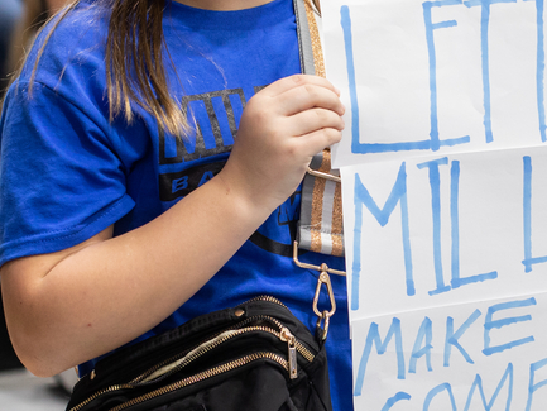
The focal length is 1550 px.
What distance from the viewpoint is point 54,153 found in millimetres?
1079

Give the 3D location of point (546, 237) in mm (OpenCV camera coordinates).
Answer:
(216, 25, 1218)

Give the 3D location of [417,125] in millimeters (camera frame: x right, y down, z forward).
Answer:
(108, -60, 1163)

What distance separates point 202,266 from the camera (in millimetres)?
1068

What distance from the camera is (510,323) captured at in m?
1.22

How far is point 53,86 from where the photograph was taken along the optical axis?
109cm

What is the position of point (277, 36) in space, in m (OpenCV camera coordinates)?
(0.00, -0.13, 1.17)

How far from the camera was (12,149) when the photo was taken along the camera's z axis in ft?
3.59

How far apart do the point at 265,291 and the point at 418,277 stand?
0.12 metres

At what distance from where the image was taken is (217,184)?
1.07m

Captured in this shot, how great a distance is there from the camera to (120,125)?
110 centimetres

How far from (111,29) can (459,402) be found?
0.39 m

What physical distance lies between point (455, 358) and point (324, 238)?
0.48 feet

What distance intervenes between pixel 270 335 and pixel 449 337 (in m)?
0.18

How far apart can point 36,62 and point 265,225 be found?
20cm

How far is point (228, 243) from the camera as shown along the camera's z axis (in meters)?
1.07

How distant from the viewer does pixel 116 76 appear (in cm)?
110

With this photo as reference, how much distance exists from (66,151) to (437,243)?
294mm
